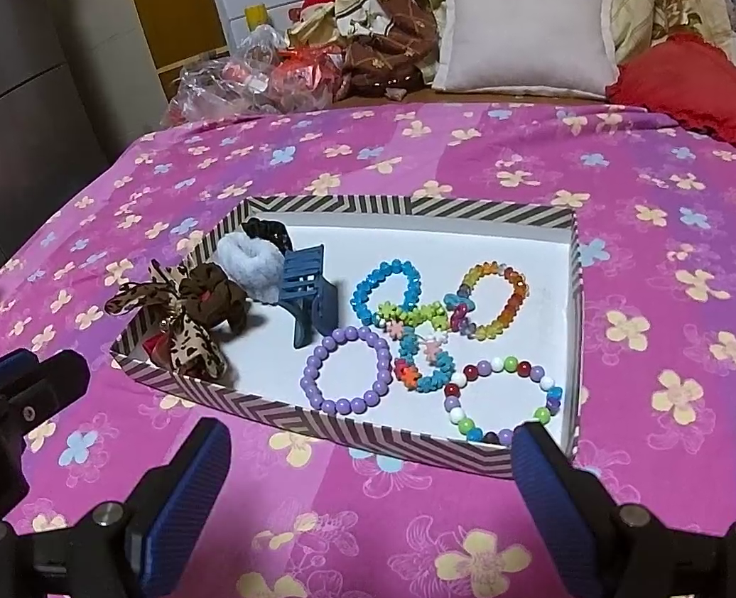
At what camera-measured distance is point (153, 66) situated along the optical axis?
130.2 cm

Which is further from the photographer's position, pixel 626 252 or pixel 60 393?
pixel 626 252

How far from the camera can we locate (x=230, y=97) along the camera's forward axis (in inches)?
34.76

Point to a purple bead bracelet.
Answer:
(348, 371)

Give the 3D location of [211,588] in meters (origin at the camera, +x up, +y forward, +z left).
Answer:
(-0.160, 0.191, 0.087)

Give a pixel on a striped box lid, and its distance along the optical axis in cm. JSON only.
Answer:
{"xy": [577, 321], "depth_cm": 25.4}

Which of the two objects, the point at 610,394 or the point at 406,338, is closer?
the point at 610,394

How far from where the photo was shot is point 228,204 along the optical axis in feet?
1.765

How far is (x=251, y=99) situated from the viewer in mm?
897

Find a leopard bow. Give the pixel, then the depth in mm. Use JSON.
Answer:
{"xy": [174, 321], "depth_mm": 296}

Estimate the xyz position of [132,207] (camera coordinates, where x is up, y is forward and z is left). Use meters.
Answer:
(0.150, 0.622, 0.381)

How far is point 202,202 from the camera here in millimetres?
567

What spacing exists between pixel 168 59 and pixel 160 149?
782 millimetres

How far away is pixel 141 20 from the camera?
1.152m

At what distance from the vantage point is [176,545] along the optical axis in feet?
0.244

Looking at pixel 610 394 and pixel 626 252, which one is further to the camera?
pixel 626 252

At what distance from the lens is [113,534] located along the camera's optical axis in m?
0.065

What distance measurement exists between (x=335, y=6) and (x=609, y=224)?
0.908 meters

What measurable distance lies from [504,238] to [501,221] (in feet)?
0.054

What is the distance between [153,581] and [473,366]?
9.15 inches
